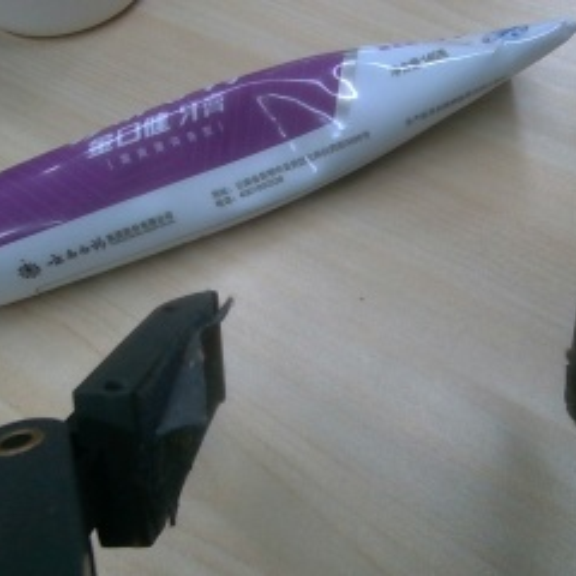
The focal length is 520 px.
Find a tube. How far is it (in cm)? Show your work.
Pixel: (236, 150)
Edge pixels: (198, 91), (247, 216)
Size in pixels = √((247 − 198)² + (216 − 91)²) = 134 px
True size ≈ 3.6 cm
Distance from the camera = focal length × true size ÷ size in pixels = 520 × 3.6 ÷ 134 = 14.0 cm
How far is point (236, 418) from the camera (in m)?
0.128
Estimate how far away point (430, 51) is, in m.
0.145
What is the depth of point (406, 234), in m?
0.152
